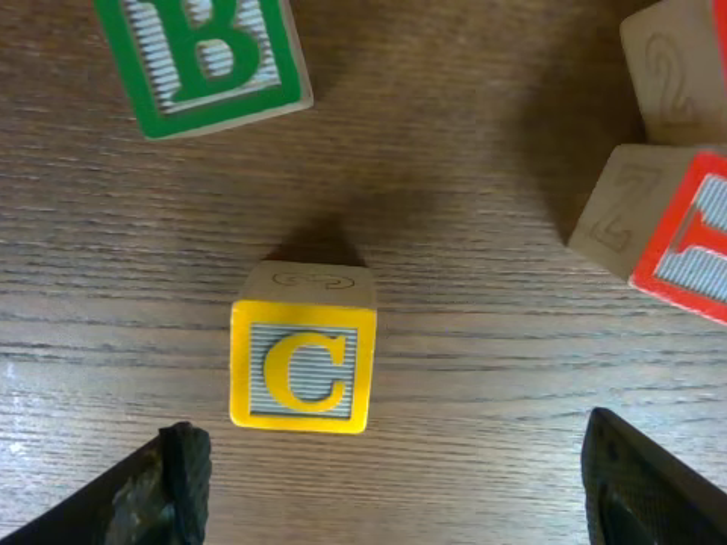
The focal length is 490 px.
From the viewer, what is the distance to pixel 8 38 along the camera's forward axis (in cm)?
11.3

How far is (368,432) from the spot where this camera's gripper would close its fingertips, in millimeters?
51

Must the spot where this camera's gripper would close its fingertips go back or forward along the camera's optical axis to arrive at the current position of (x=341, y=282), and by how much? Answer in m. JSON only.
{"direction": "forward", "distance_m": 0.020}

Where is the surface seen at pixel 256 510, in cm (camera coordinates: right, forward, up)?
(-3.3, 15.2, -7.3)

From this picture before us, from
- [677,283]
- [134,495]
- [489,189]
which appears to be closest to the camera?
[134,495]

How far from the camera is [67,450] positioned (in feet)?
0.474

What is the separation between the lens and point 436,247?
0.422 ft

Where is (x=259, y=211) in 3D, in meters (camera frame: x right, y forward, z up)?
(-0.026, 0.125, 0.015)

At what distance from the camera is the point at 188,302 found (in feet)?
0.433

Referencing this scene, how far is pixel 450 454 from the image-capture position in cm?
14.7

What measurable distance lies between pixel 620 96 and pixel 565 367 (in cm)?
7.4

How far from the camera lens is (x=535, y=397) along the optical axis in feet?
0.464

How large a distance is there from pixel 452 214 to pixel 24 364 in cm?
12.2

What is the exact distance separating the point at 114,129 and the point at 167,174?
1.6 centimetres

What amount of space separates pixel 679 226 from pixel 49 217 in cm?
14.5

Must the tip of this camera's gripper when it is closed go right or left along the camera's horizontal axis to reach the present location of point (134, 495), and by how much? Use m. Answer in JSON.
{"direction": "left", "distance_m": 0.035}

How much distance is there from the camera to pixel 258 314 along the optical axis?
100 mm

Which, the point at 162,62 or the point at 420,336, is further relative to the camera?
the point at 420,336

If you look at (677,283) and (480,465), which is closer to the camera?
(677,283)

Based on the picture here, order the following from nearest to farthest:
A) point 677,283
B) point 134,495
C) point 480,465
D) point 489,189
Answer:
1. point 134,495
2. point 677,283
3. point 489,189
4. point 480,465

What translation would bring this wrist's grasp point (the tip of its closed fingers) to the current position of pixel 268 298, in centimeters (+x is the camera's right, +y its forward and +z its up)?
(-2.1, 0.6, 2.9)

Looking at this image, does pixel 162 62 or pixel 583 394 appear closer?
pixel 162 62

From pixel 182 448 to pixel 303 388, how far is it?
2.7 centimetres

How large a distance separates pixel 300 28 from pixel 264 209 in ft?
0.142

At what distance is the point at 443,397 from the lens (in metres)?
0.141

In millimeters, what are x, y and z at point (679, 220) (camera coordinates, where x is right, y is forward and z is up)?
(63, 95, 10)

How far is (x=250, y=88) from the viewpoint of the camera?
8.8cm
